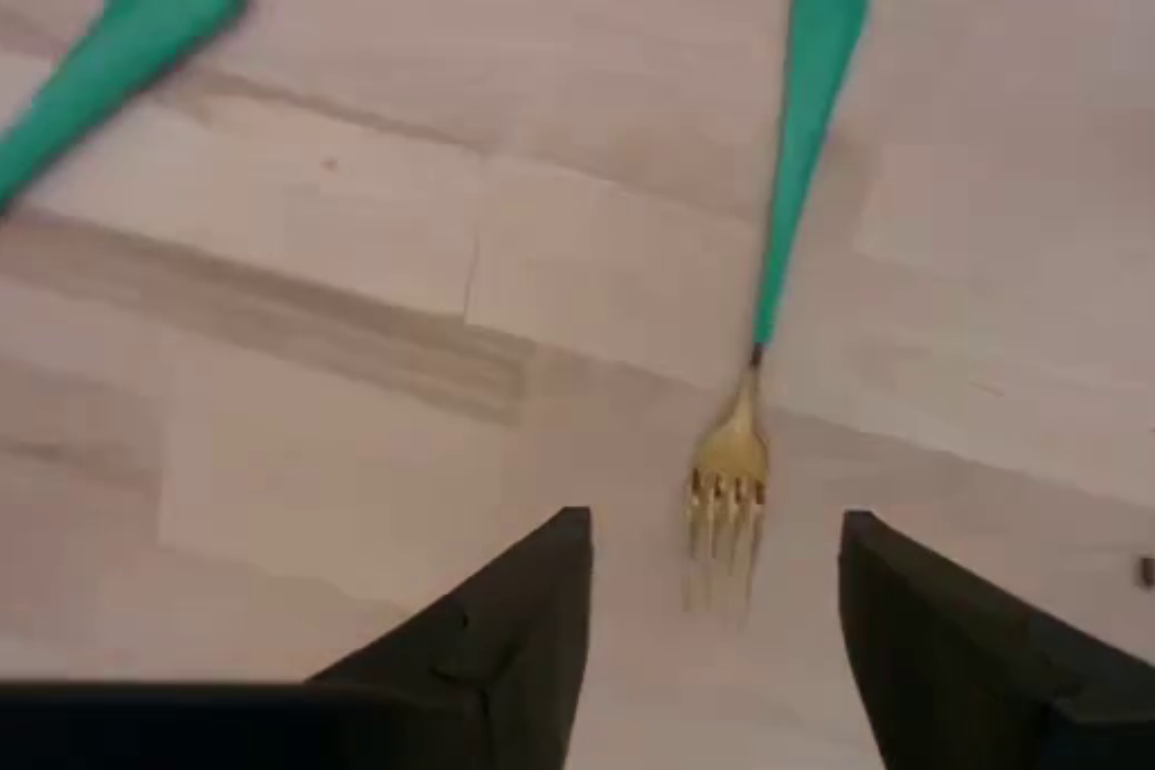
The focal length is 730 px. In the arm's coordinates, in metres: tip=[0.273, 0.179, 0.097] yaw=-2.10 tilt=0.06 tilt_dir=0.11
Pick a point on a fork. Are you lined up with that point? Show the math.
Fork: at (762, 338)
Spot straight below the gripper: (699, 361)
Gap right in the picture ≈ 0.018 m
Gap up in the picture ≈ 0.007 m
Picture right, in the arm's axes = (cos(yaw), sin(yaw)) = (cos(-2.10), sin(-2.10)) = (-0.505, -0.863)
Picture up, in the arm's axes = (-sin(yaw), cos(yaw)) = (0.863, -0.505)
Move = gap right × picture right + gap up × picture up = 0.018 × (-0.505, -0.863) + 0.007 × (0.863, -0.505) = (-0.003, -0.019) m
Target = tip + move = (0.273, 0.179) + (-0.003, -0.019) = (0.270, 0.160) m
Distance to move = √((-0.003)² + (-0.019)²) = 0.019 m
Lined up (within 0.02 m)? 0.019 < 0.02, so yes
